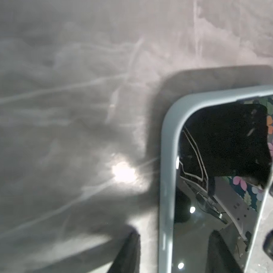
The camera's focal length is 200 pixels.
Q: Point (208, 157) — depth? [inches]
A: About 3.5 inches.
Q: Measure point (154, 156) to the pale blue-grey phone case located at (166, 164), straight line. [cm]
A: About 0.7 centimetres.
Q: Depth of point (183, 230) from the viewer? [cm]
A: About 10.0 centimetres.
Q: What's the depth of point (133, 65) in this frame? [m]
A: About 0.068 metres.
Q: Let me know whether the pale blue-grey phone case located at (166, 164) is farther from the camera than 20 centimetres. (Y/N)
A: N.
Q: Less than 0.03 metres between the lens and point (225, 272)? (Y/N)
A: N.
